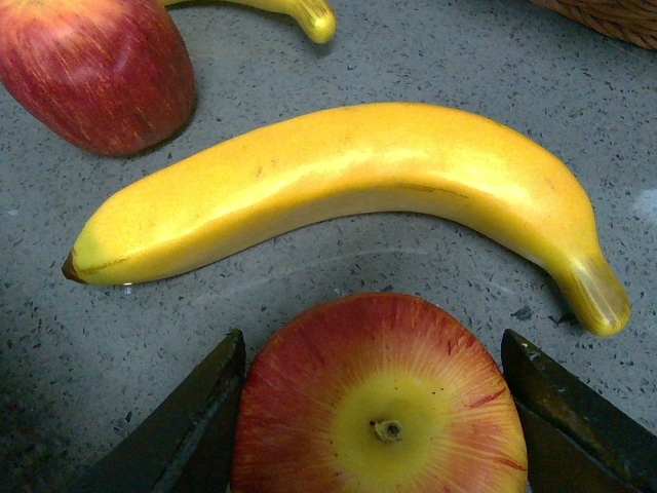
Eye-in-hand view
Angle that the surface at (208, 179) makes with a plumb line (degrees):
81 degrees
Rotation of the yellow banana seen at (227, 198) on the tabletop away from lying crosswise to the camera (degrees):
6 degrees
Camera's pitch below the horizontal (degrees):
65 degrees
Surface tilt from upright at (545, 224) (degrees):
54 degrees
